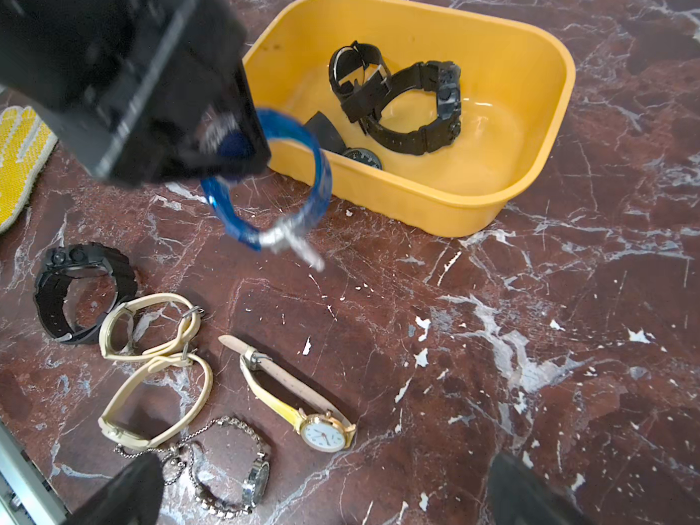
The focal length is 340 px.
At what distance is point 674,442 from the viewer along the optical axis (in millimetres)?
217

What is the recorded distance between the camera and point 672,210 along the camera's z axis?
280 mm

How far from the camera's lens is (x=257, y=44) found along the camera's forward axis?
11.66 inches

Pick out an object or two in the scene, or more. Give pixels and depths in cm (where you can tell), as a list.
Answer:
- dangling buckle (311, 259)
- marble tabletop (635, 336): 24.4 cm
- white-dial watch (324, 433): 21.4 cm
- chunky black watch (421, 107): 33.3 cm
- silver bracelet watch (248, 473)
- yellow storage box (426, 217): 25.6 cm

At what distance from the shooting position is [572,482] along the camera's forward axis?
0.693ft

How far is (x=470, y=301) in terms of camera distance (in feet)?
0.853

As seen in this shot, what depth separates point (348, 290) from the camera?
0.885 ft

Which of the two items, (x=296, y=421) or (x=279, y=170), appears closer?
(x=296, y=421)

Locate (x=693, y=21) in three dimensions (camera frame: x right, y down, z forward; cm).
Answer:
(32.2, -21.2, 35.7)

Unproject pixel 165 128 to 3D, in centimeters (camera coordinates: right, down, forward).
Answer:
(-6.3, -4.3, 11.3)

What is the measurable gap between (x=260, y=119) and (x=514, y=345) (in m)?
0.216

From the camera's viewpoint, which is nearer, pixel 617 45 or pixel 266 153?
pixel 266 153

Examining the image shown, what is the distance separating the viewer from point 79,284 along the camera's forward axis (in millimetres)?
289

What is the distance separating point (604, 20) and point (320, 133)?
311 mm

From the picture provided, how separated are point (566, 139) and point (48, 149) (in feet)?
1.711

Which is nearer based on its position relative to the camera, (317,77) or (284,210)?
(284,210)

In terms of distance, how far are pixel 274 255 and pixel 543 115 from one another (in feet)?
0.753

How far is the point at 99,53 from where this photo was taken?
0.333 ft
